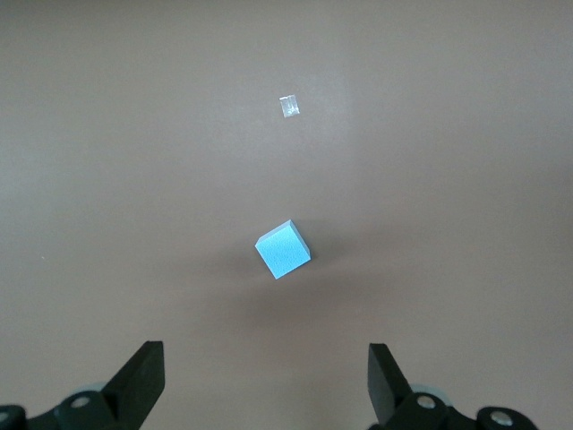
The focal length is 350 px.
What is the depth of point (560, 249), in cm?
56.0
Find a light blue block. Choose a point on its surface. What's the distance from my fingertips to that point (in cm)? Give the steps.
Where the fingertips would meet: pixel (267, 350), depth: about 16.4 cm
Light blue block: pixel (283, 250), depth: about 50.7 cm
Forward = object depth - fingertip depth = 50.7 - 16.4 = 34.3 cm
Right of the fingertips: about 0.2 cm
Down from the fingertips: about -1.6 cm
Distance = sqrt(forward^2 + right^2 + down^2) = sqrt(34.3^2 + 0.2^2 + (-1.6)^2) = 34.3 cm
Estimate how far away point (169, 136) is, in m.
0.539
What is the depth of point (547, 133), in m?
0.532
